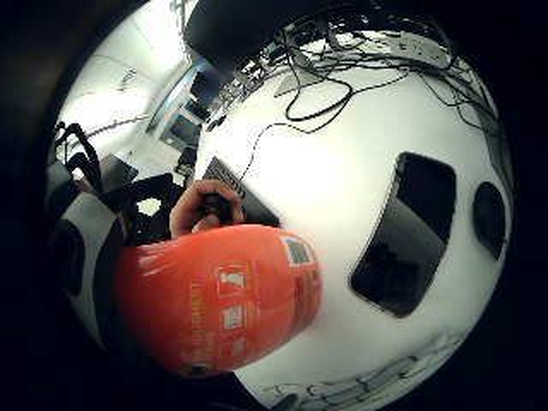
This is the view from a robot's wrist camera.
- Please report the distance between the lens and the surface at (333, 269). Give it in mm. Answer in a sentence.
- Measured from the camera, the surface at (333, 269) is 124 millimetres away.
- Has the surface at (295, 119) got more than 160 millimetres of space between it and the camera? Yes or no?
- yes
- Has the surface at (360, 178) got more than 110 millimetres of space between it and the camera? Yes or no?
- yes
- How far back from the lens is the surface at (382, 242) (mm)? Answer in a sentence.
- Measured from the camera, the surface at (382, 242) is 93 millimetres away.
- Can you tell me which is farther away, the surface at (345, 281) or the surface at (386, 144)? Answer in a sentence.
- Comparing how far the surface at (345, 281) and the surface at (386, 144) are from the camera, the farther is the surface at (386, 144).
